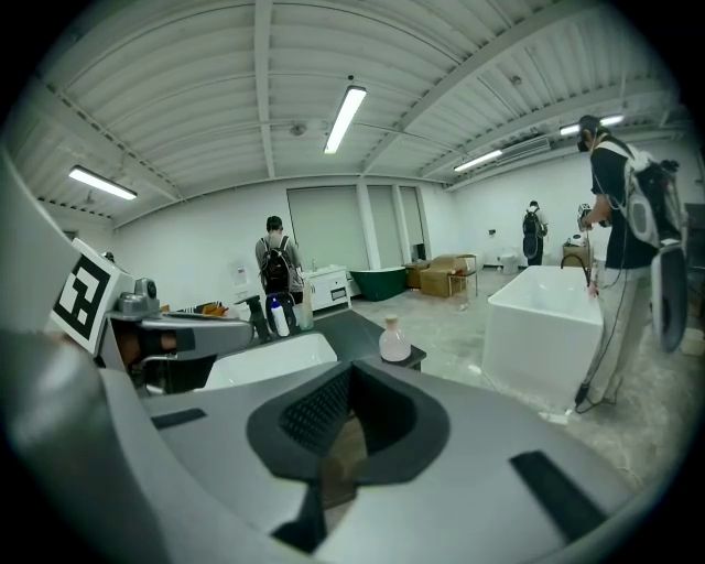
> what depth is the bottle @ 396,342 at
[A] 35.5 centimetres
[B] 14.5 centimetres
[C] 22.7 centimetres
A
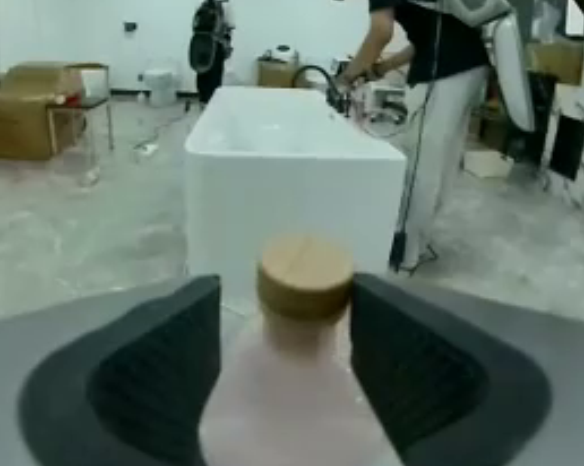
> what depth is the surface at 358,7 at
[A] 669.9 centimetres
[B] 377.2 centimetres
B
